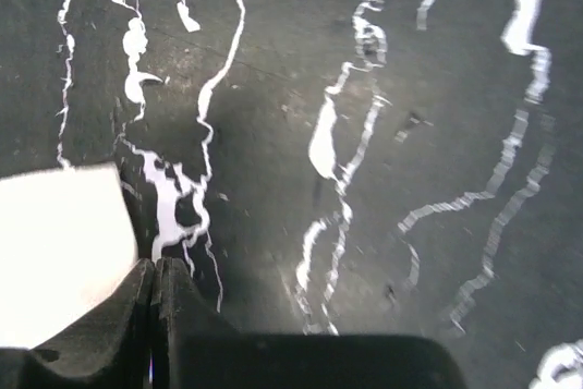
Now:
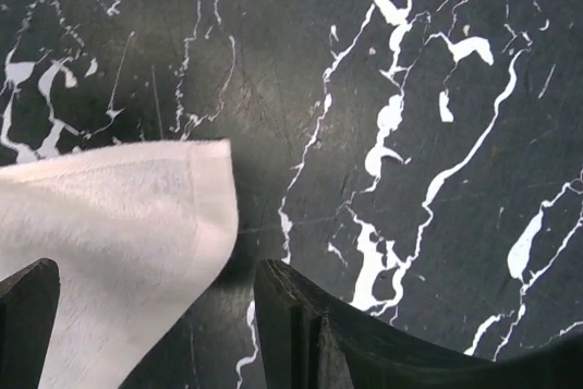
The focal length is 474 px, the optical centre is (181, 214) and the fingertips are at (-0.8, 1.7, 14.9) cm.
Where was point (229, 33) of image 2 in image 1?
out of view
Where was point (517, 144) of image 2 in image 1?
[275, 35]
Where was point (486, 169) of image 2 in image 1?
[252, 69]
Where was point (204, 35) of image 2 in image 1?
out of view
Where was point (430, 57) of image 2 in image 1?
out of view
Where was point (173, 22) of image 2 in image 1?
out of view
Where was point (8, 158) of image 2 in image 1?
out of view
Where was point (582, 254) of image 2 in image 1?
[393, 135]
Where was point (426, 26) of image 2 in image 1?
out of view
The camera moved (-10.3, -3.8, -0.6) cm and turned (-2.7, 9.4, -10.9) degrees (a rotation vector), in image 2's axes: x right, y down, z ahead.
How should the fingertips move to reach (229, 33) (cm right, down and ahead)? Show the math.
Match in image 1: out of view, so can't triangulate
Estimated depth ≈ 15.6 cm
Right of the camera = (x − centre x) × depth / focal length = (229 − 181) × 15.6 / 474 = 1.6 cm
Down from the camera = (y − centre y) × depth / focal length = (33 − 214) × 15.6 / 474 = -6.0 cm
Offset = (right, down, depth) − fingertips = (1.6, -6.0, 15.6) − (-0.8, 1.7, 14.9) = (2.4, -7.7, 0.7) cm
Between the fingers? no
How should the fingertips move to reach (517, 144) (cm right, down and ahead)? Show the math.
Match in image 1: (275, 35)
Lens distortion: small
Without the rotation = (275, 35) rotated by (2.7, -9.4, 10.9) degrees = (231, 28)
Shift in x = 231 − 517 = -286 px
Pixels from centre = 231 − 181 = 50 px
Depth = (focal length × move right − pixels from centre × move ahead) / shift = (474 × (-10.3) − 50 × (-0.6)) / (-286) = (-4882.2 − (-30)) / (-286) = -4852.2 / (-286) = 17.0 cm
Right of the camera = (x − centre x) × depth / focal length = (517 − 181) × 17.0 / 474 = 12.1 cm
Down from the camera = (y − centre y) × depth / focal length = (144 − 214) × 17.0 / 474 = -2.5 cm
Offset = (right, down, depth) − fingertips = (12.1, -2.5, 17.0) − (-0.8, 1.7, 14.9) = (12.9, -4.2, 2.1) cm
Between the fingers? no
